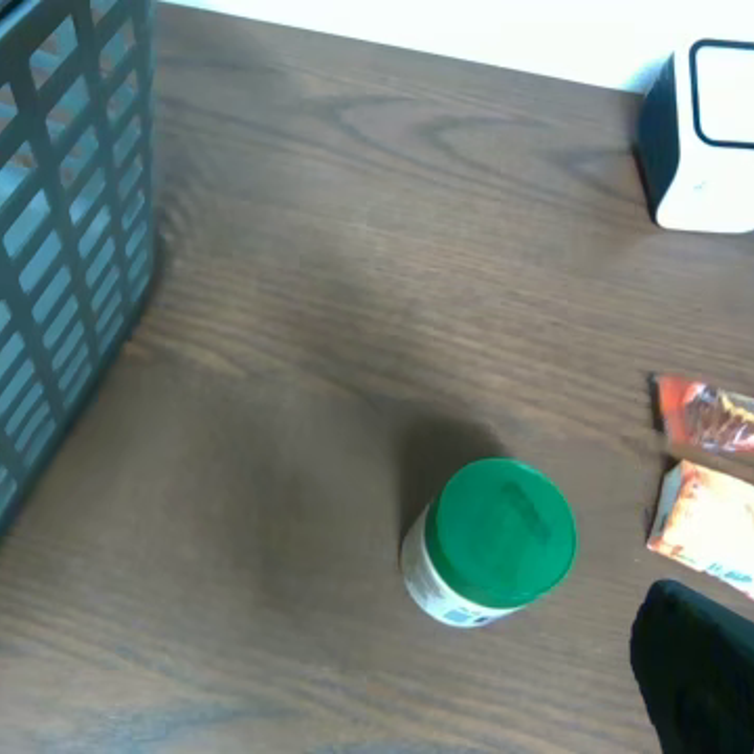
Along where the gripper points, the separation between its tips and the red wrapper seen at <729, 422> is 31.2 centimeters.
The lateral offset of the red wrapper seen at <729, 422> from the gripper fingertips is 27.6 centimeters right.
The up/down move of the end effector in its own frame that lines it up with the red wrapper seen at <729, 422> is 14.7 centimeters down.
